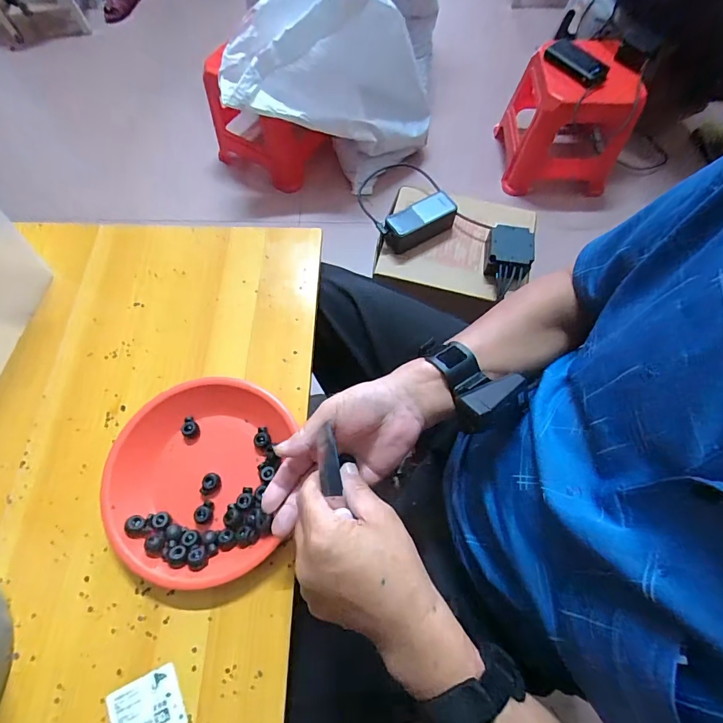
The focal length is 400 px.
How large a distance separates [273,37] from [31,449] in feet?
3.03

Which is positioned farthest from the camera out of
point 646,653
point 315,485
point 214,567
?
point 214,567

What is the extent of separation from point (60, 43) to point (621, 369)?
181.3cm

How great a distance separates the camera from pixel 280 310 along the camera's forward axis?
489 millimetres

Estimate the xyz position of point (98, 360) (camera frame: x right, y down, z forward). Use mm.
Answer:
(-306, -1, 463)

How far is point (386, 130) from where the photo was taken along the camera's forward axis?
1021 millimetres

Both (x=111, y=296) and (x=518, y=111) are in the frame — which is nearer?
(x=111, y=296)

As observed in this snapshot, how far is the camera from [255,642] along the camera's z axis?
366 mm

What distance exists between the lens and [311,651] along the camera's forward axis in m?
0.38

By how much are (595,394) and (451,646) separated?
199 mm

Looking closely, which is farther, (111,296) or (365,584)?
(111,296)

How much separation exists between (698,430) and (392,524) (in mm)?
199

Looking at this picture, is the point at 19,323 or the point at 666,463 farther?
the point at 19,323

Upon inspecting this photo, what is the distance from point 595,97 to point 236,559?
1.25 meters

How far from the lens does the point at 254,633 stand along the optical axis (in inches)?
14.51

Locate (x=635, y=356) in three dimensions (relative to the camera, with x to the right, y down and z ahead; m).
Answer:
(0.181, -0.003, 0.263)

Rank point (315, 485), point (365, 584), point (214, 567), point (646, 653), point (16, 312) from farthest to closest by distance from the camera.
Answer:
point (16, 312) > point (214, 567) > point (315, 485) > point (365, 584) > point (646, 653)

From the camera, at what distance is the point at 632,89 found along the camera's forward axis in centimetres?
99.0

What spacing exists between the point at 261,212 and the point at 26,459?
0.97m

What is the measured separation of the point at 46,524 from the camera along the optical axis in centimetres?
39.8

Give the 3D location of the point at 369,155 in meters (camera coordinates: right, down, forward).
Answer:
(0.023, -0.568, 1.100)

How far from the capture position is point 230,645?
0.37m

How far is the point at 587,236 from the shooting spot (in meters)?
1.08
